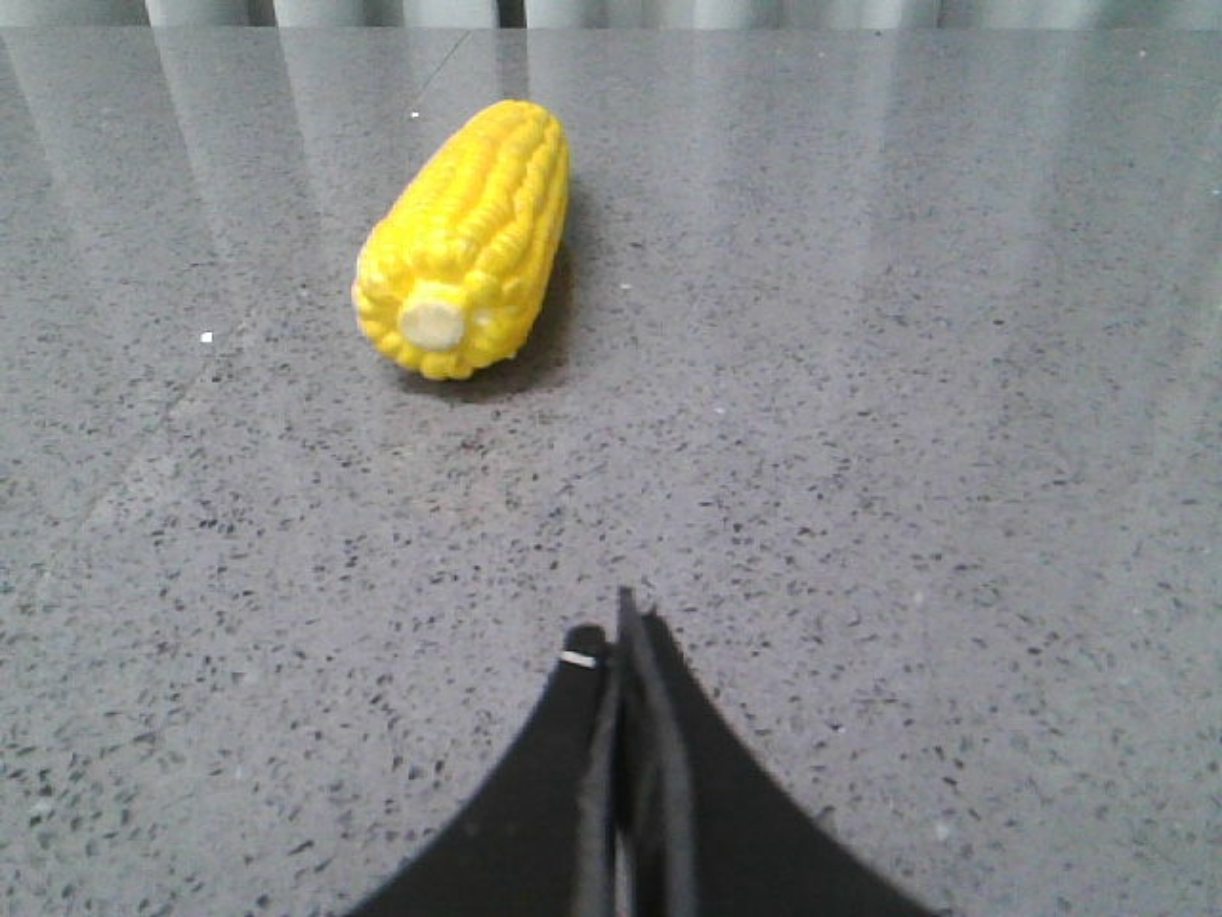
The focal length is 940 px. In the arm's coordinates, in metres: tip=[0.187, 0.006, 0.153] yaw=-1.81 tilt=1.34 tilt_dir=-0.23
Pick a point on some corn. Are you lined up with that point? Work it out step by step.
Corn: pixel (470, 235)
Going straight down, the gripper lands at: (643, 909)
Offset right in the picture: about -0.037 m
Offset up in the picture: about 0.148 m
Picture right, in the arm's axes = (cos(yaw), sin(yaw)) = (cos(-1.81), sin(-1.81)) = (-0.237, -0.972)
Picture up, in the arm's axes = (-sin(yaw), cos(yaw)) = (0.972, -0.237)
Move = offset right * picture right + offset up * picture up = -0.037 * (-0.237, -0.972) + 0.148 * (0.972, -0.237) = (0.153, 0.001) m
Target = tip + move = (0.187, 0.006) + (0.153, 0.001) = (0.340, 0.007) m
Distance to move = sqrt(0.153^2 + 0.001^2) = 0.153 m
Lined up (within 0.02 m)? 0.153 >= 0.02, so no
